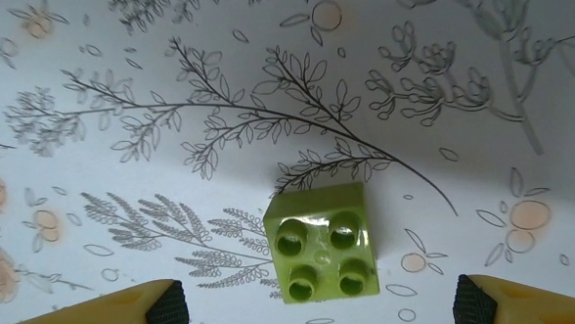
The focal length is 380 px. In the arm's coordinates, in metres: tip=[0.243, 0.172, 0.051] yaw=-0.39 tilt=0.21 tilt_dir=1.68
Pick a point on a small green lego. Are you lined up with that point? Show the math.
Small green lego: pixel (316, 227)
Where the gripper would land: (326, 247)
Gap right in the picture: about -0.004 m
Gap up in the picture: about 0.006 m
Picture right, in the arm's axes = (cos(yaw), sin(yaw)) = (cos(-0.39), sin(-0.39)) = (0.925, -0.380)
Picture up, in the arm's axes = (-sin(yaw), cos(yaw)) = (0.380, 0.925)
Move = gap right * picture right + gap up * picture up = -0.004 * (0.925, -0.380) + 0.006 * (0.380, 0.925) = (-0.001, 0.007) m
Target = tip + move = (0.243, 0.172) + (-0.001, 0.007) = (0.242, 0.179) m
Length of the move = sqrt((-0.001)^2 + 0.007^2) = 0.007 m
Lined up (within 0.02 m)? 0.007 < 0.02, so yes
